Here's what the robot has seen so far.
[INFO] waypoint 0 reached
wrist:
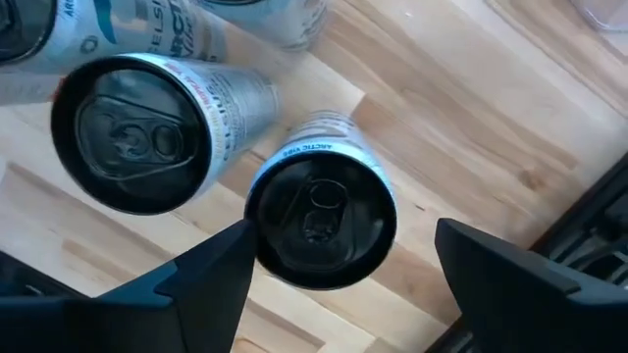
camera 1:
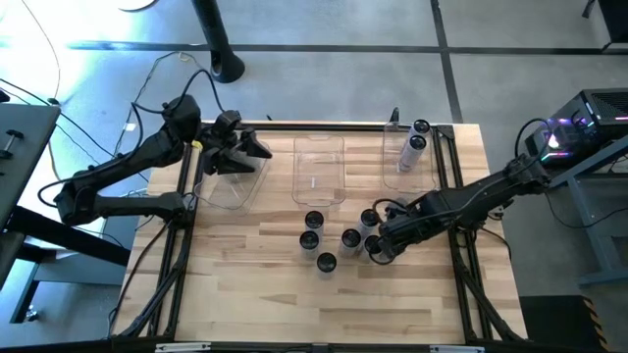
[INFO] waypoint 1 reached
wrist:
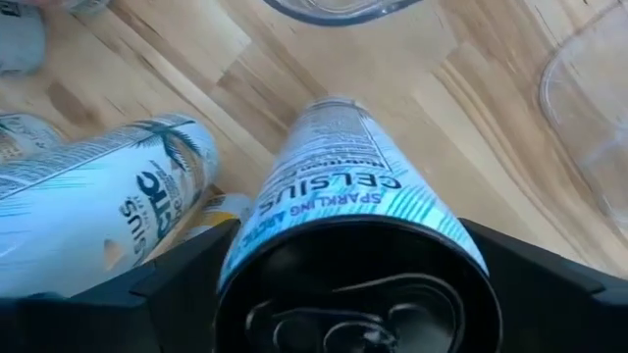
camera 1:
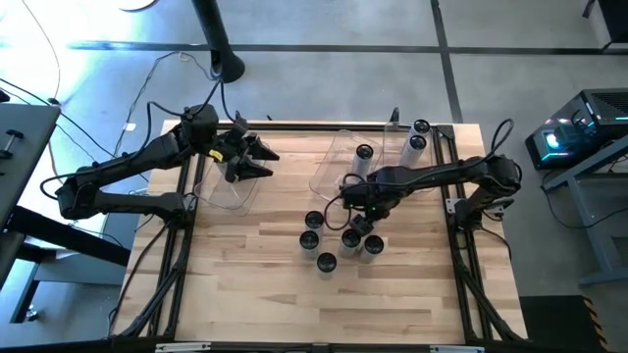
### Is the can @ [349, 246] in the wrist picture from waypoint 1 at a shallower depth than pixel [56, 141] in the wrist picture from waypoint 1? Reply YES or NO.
YES.

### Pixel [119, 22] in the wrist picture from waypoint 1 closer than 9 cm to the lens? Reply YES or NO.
NO.

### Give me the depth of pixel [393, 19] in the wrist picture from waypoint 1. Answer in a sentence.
Pixel [393, 19] in the wrist picture from waypoint 1 sits 17.9 cm from the camera.

